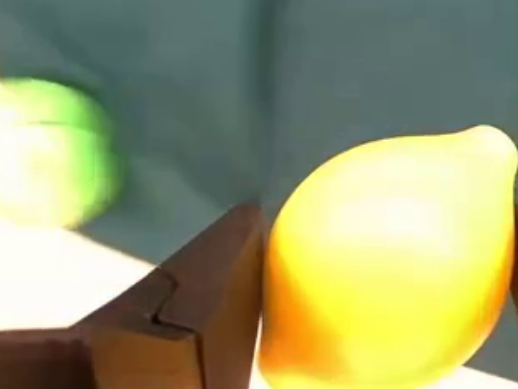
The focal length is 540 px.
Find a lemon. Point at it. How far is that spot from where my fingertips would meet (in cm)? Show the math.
Where the fingertips would meet: pixel (382, 228), depth ≈ 10.9 cm
Lemon: pixel (382, 266), depth ≈ 8.4 cm
Ahead = object depth - fingertip depth = 8.4 - 10.9 = -2.5 cm
Right of the fingertips ≈ -0.2 cm
Down from the fingertips ≈ 0.2 cm
Distance = sqrt(ahead^2 + right^2 + down^2) = sqrt((-2.5)^2 + (-0.2)^2 + 0.2^2) = 2.5 cm
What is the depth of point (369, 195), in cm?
8.7
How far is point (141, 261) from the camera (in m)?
0.21
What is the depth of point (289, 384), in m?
0.09
